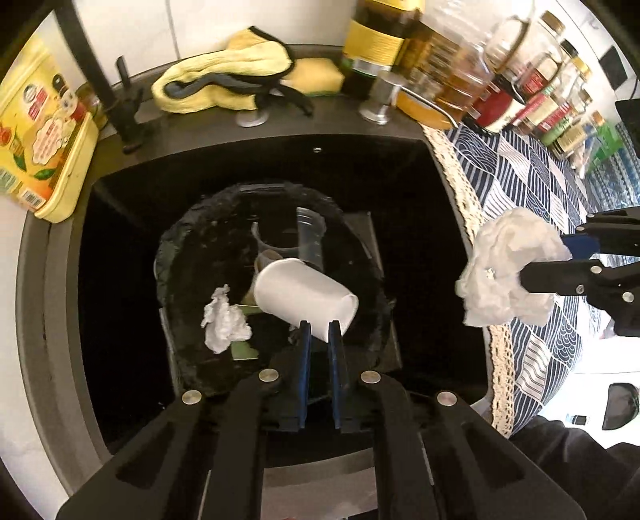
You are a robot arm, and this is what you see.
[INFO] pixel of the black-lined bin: (184, 248)
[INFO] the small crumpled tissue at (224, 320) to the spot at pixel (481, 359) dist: 28.4 centimeters.
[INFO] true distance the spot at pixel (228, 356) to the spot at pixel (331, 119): 30.8 centimeters.
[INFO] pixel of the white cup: (303, 296)
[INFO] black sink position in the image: (400, 192)
